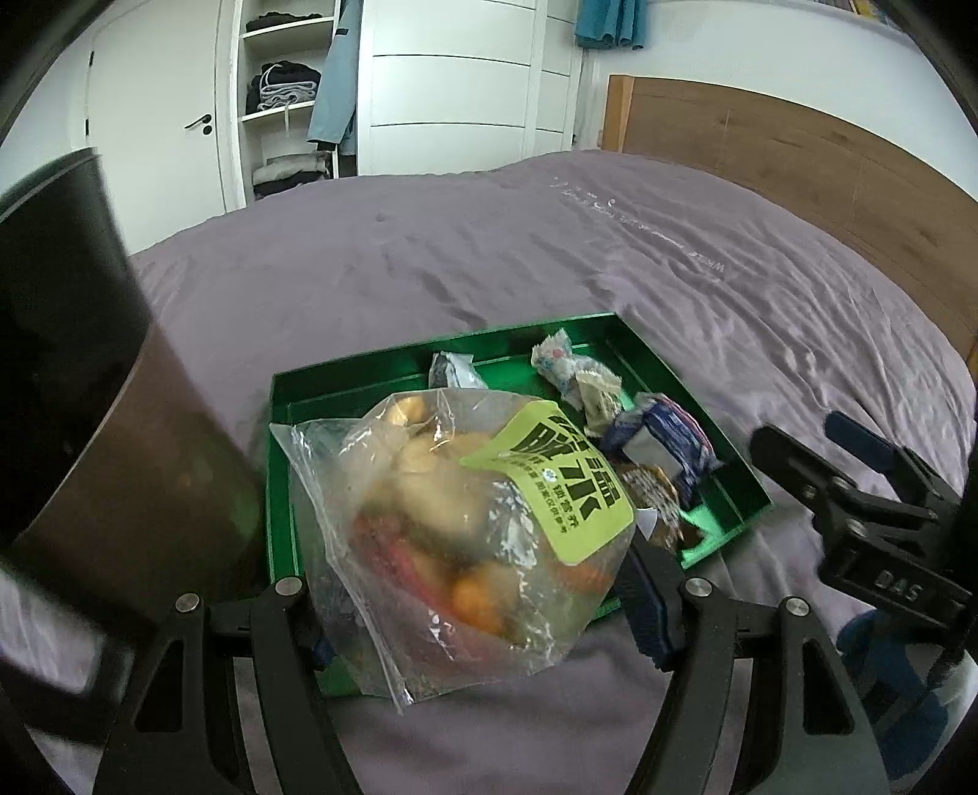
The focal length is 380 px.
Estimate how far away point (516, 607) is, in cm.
7.1
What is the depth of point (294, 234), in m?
0.529
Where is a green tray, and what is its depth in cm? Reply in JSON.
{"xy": [341, 388], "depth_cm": 28.4}
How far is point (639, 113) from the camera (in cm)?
98.0
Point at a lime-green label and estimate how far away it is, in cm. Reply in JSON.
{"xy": [575, 495], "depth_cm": 8.3}
